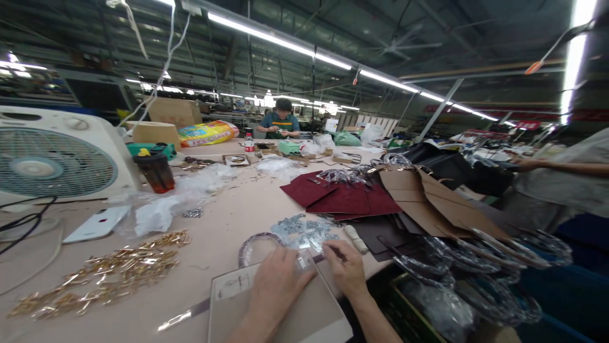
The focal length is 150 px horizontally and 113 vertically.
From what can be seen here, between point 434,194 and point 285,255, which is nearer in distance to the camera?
point 285,255

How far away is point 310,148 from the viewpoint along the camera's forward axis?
1.304 meters

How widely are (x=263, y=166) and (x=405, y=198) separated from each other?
2.464 feet

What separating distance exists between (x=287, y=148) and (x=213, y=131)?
2.668 feet

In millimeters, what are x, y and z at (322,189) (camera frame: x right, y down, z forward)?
(67, 109, 659)

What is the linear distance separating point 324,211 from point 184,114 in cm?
211.4

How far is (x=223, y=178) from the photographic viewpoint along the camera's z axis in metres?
0.750

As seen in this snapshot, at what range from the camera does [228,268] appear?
0.350 m

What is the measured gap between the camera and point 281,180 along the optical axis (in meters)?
0.803

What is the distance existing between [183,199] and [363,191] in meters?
0.677

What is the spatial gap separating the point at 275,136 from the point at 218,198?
5.143 feet

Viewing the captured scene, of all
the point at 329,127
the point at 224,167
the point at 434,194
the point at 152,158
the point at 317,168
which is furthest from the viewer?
the point at 329,127

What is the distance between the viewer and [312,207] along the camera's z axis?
594mm

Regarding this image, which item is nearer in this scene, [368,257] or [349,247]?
[349,247]

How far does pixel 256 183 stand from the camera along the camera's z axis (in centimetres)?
75.3

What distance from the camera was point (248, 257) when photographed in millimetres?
355

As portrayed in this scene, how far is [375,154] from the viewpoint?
1.768m

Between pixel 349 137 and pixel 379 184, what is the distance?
4.773 ft

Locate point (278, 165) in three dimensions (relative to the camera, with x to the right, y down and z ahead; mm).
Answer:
(-186, -40, 929)

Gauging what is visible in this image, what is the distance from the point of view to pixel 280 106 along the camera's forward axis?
182.9 cm

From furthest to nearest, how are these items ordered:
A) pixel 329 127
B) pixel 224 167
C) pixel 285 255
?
pixel 329 127 → pixel 224 167 → pixel 285 255

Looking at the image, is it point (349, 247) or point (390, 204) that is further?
point (390, 204)

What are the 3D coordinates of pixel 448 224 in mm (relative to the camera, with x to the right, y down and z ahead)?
(452, 232, 479)
